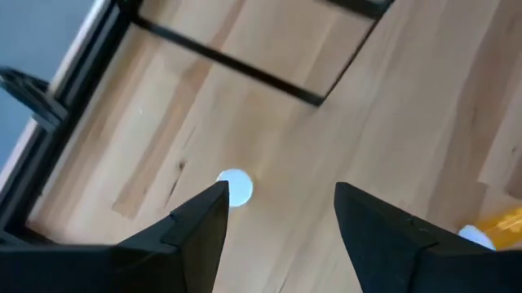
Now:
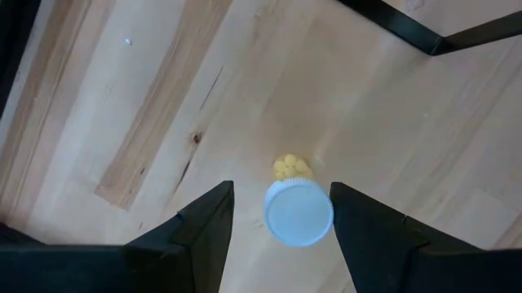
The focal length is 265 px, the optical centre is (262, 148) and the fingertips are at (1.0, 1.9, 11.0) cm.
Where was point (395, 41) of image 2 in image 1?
[297, 101]
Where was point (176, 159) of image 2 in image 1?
[167, 182]
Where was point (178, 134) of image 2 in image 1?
[169, 164]
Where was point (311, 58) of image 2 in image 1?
[249, 114]
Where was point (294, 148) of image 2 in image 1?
[243, 169]
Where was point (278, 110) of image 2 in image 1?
[231, 145]
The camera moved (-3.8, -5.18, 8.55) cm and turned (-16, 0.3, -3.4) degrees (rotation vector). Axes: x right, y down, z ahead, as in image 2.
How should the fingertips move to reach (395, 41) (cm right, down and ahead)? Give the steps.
Match in image 1: (297, 101)
Lens distortion: small
With the camera's turn undone = (297, 101) rotated by (16, -0.3, 3.4) degrees = (304, 21)
Shift in x = 304 − 395 = -91 px
Pixels from centre = 304 − 262 = 42 px
Depth = (focal length × move right − pixels from centre × move ahead) / shift = (265 × (-3.8) − 42 × 8.55) / (-91) = (-1007 − 359.1) / (-91) = -1366.1 / (-91) = 15.0 cm
Right of the camera = (x − centre x) × depth / focal length = (395 − 262) × 15.0 / 265 = 7.5 cm
Down from the camera = (y − centre y) × depth / focal length = (41 − 148) × 15.0 / 265 = -6.1 cm
Offset = (right, down, depth) − fingertips = (7.5, -6.1, 15.0) − (1.0, 1.9, 11.0) = (6.5, -8.0, 4.0) cm
Between the fingers? no
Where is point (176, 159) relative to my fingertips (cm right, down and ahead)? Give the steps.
Match in image 1: (167, 182)
Lens distortion: small
With the camera's turn undone = (167, 182) rotated by (16, -0.3, 3.4) degrees = (165, 102)
Shift in y = 102 − 159 = -57 px
Pixels from centre = 102 − 148 = -46 px
Depth = (focal length × move down − pixels from centre × move ahead) / shift = (265 × (-5.18) − (-46) × 8.55) / (-57) = (-1372.7 − (-393.3)) / (-57) = -979.4 / (-57) = 17.2 cm
Right of the camera = (x − centre x) × depth / focal length = (176 − 262) × 17.2 / 265 = -5.6 cm
Down from the camera = (y − centre y) × depth / focal length = (159 − 148) × 17.2 / 265 = 0.7 cm
Offset = (right, down, depth) − fingertips = (-5.6, 0.7, 17.2) − (1.0, 1.9, 11.0) = (-6.6, -1.2, 6.2) cm
Between the fingers? no
